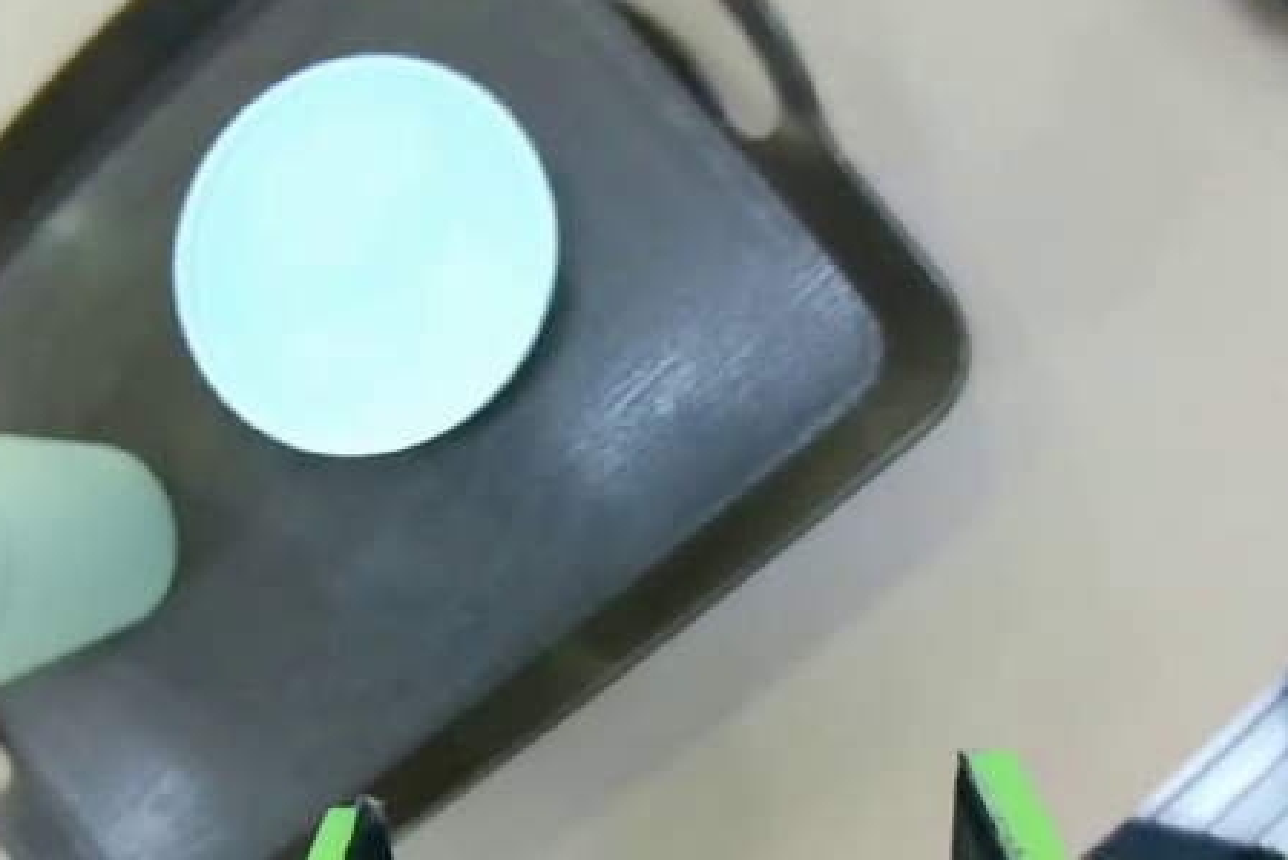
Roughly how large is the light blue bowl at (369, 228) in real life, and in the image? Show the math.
Physical size ≈ 11.5 cm
Opposite edges: (365, 56), (365, 455)
Apparent size = 455 − 56 = 399 px
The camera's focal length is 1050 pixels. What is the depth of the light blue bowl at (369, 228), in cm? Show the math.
Distance from the camera = focal length × physical size ÷ apparent size = 1050 × 11.5 ÷ 399 = 30.3 cm
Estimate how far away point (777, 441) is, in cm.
32.7
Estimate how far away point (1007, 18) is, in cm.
32.1
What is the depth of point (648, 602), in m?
0.320
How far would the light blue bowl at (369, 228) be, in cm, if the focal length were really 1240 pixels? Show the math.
Distance from the camera = focal length × physical size ÷ apparent size = 1240 × 11.5 ÷ 399 = 35.7 cm
